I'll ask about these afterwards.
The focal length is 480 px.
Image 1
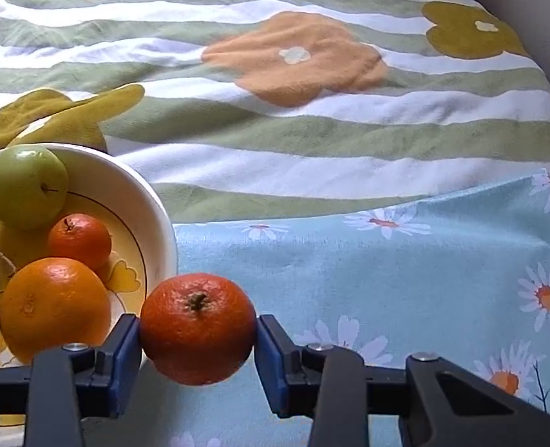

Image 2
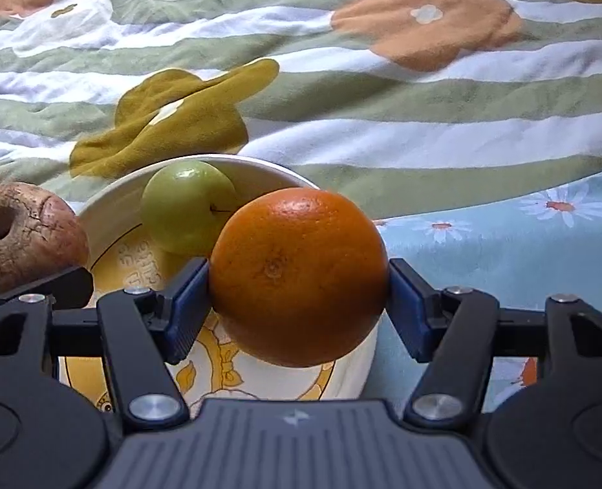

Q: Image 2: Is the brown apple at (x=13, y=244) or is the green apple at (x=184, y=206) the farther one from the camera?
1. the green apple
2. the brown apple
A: 1
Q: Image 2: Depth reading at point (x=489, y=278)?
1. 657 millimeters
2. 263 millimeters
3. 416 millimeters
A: 2
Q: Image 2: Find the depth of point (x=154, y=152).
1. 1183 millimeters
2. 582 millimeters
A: 2
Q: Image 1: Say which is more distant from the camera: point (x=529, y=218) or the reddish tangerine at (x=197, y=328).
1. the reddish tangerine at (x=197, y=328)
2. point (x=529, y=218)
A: 2
